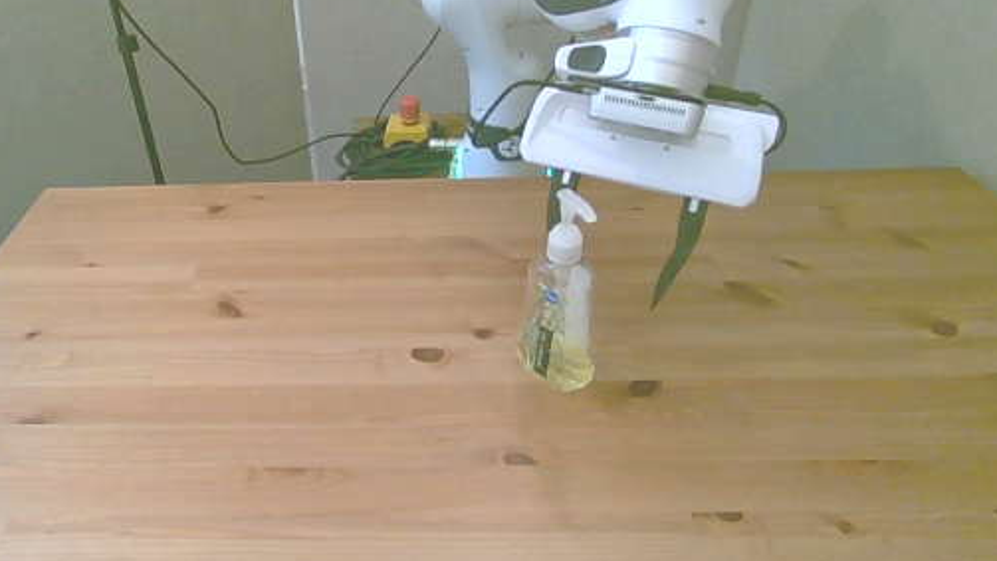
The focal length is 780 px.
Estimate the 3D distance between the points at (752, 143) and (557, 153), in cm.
15.4
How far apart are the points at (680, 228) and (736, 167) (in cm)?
6.5
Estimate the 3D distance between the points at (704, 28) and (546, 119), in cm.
14.4
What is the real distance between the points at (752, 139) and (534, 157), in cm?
17.5
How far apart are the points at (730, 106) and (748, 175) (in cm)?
6.2
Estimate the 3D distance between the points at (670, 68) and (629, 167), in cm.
8.7
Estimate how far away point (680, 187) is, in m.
0.647
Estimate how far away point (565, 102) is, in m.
0.674
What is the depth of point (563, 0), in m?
0.679
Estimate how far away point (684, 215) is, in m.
0.652
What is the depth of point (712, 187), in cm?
63.9
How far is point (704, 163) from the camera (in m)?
0.640
